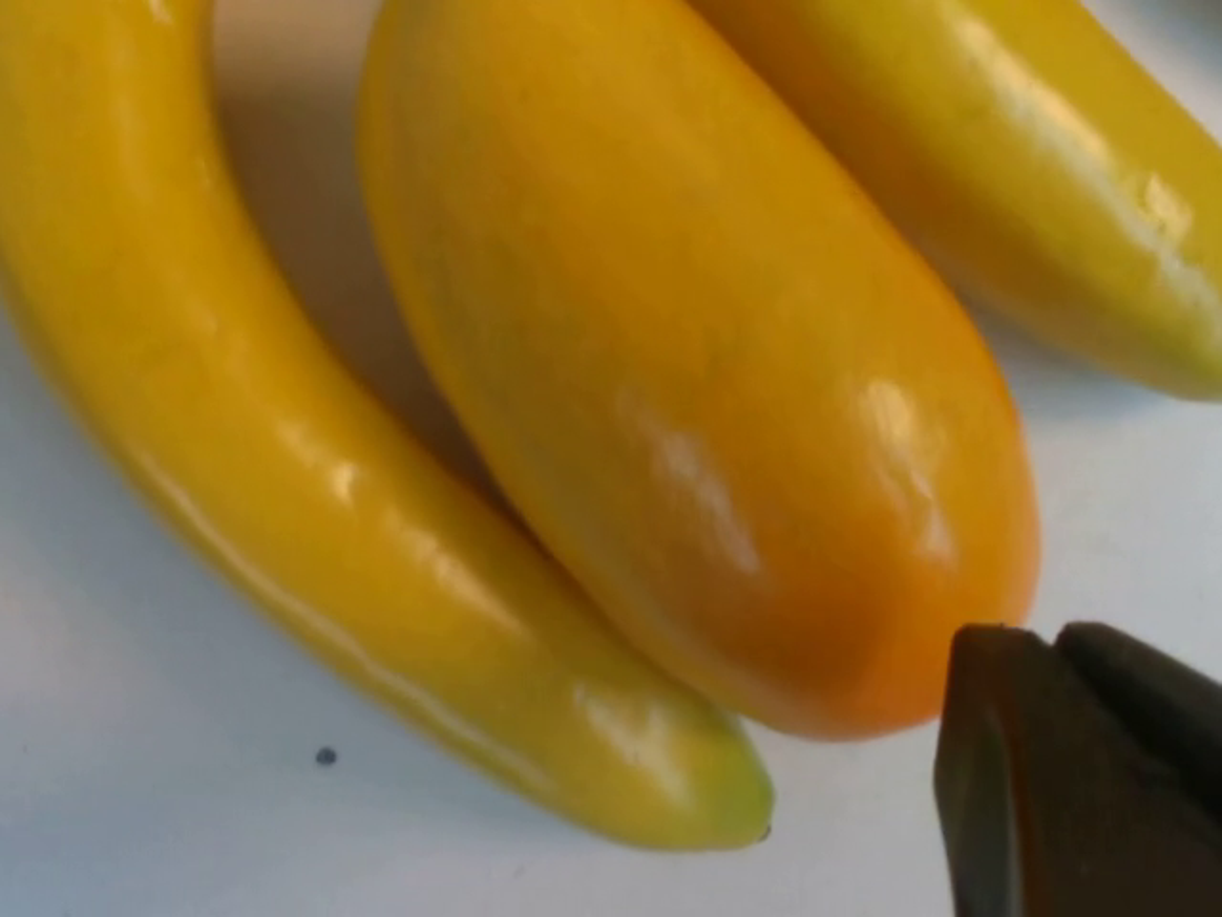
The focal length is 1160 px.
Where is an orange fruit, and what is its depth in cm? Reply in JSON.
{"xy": [709, 384], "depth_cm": 12.6}
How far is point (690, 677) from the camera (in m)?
0.149
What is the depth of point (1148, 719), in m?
0.091
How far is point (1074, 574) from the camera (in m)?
0.205
